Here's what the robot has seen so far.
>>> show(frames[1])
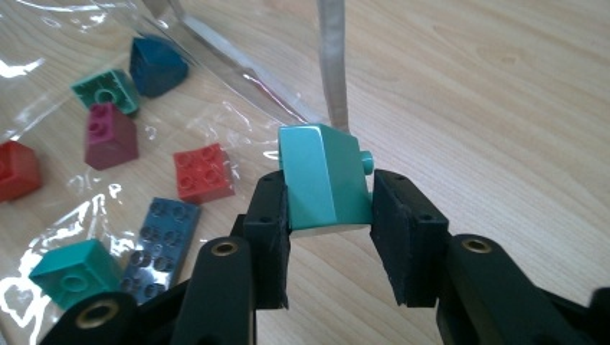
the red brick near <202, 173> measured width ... 1.5in
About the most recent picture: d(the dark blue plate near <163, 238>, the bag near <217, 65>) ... 5.6in
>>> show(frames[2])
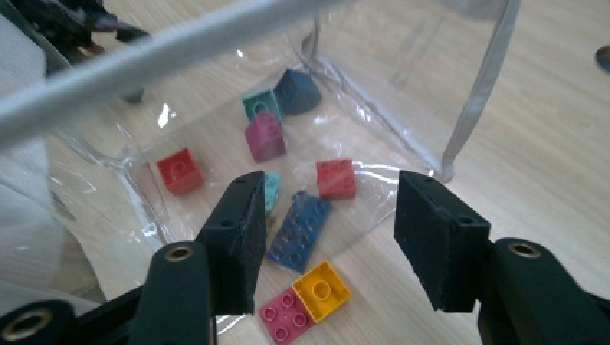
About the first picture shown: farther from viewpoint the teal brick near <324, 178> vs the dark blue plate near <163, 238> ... the dark blue plate
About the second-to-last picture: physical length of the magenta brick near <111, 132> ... 1.7in
